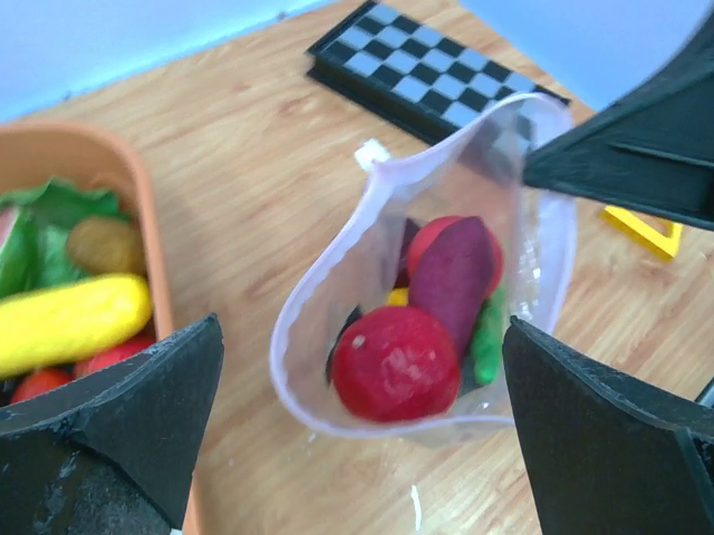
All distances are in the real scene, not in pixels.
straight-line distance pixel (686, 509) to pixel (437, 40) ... 68.5cm.
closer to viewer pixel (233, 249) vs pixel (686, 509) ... Pixel (686, 509).
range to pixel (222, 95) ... 61.4cm.
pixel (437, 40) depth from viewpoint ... 65.4cm.
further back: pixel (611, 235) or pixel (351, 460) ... Pixel (611, 235).
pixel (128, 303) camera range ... 32.2cm.
